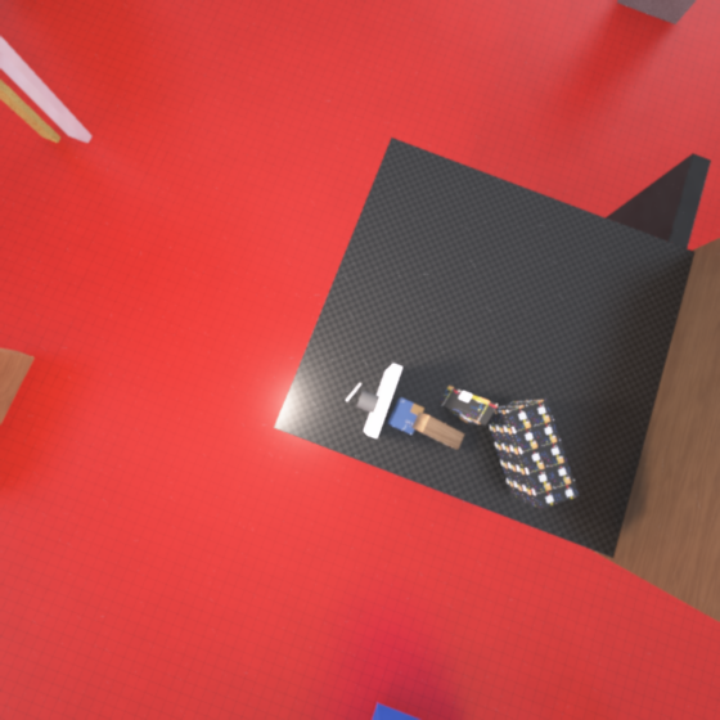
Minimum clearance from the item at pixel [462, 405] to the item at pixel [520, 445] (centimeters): 2.0cm
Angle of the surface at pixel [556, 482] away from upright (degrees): 90°
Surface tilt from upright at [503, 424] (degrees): 0°
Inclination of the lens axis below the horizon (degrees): 82°
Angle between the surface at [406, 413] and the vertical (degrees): 90°
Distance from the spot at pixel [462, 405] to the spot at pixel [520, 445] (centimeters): 17.5cm
